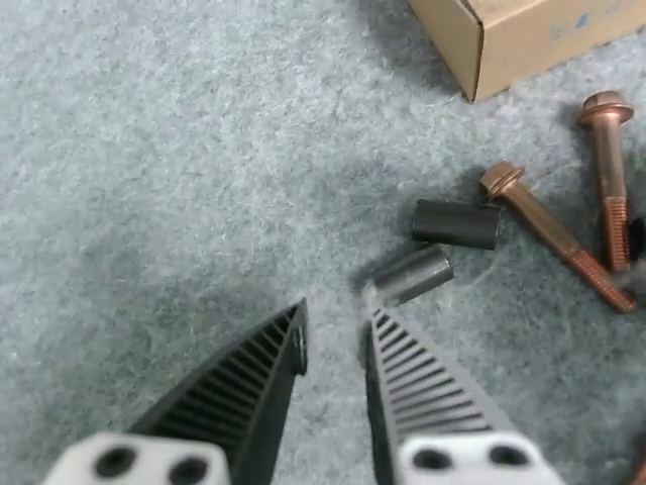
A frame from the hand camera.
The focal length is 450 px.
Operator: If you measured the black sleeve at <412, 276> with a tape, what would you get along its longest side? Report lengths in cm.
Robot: 3.0cm
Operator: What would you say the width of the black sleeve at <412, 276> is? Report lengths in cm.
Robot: 1.6cm
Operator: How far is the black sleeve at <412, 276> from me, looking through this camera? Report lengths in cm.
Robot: 18.0cm
